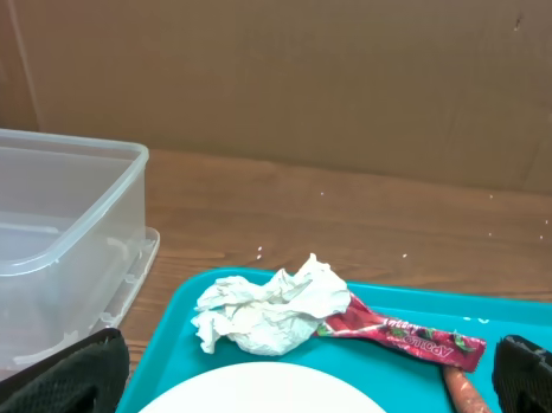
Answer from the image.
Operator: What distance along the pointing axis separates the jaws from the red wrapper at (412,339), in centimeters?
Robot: Estimated 14.8 centimeters.
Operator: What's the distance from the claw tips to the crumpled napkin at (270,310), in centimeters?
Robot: Distance is 18.7 centimeters.
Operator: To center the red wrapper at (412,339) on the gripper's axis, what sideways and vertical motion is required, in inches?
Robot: To center the red wrapper at (412,339) on the tool axis, the gripper moves 3.0 inches right and 5.5 inches down.
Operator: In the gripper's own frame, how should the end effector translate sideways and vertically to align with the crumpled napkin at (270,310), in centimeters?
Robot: Move the gripper 3.0 centimeters left and 11.2 centimeters down.
